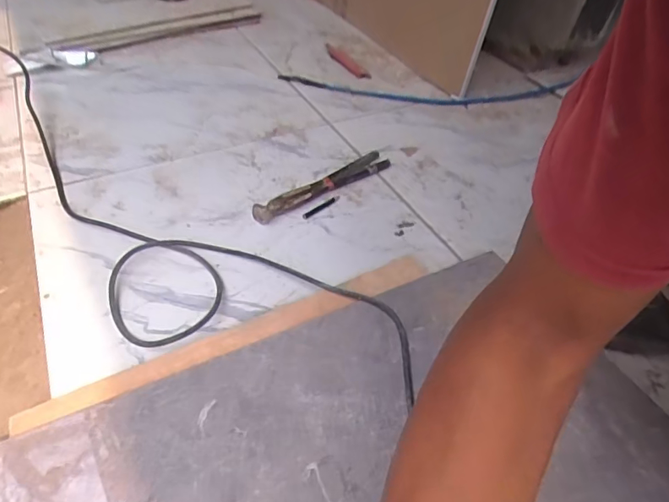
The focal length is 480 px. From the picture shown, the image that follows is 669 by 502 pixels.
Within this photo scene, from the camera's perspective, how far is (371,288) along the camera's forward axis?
0.57 m

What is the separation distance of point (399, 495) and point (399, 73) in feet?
3.20

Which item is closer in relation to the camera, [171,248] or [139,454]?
[139,454]

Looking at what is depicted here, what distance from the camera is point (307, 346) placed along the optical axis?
507mm

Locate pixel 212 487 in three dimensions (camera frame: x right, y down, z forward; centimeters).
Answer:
(-10.2, 19.7, 40.3)

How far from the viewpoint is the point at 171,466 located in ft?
1.36

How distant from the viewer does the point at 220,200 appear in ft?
2.34

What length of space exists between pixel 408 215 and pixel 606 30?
2.322ft

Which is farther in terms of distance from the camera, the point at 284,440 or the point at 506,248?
the point at 506,248

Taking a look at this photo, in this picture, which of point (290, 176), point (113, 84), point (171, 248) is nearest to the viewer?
point (171, 248)

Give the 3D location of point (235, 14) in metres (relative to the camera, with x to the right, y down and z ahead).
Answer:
(-0.244, -0.580, 1.188)

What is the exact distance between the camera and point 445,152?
849mm

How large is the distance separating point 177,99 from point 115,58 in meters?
0.24

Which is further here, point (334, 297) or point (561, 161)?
point (334, 297)

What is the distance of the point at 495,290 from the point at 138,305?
1.455 ft

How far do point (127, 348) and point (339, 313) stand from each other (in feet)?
0.77

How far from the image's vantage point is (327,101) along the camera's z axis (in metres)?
0.95

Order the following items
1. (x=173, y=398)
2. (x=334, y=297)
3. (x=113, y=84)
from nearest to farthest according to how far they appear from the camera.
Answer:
(x=173, y=398), (x=334, y=297), (x=113, y=84)

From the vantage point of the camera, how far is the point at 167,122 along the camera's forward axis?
868 millimetres

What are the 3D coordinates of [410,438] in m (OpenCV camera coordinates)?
(0.042, 0.102, 0.264)

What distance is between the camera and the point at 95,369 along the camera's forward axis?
51.7 centimetres

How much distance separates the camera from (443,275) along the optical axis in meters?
0.59
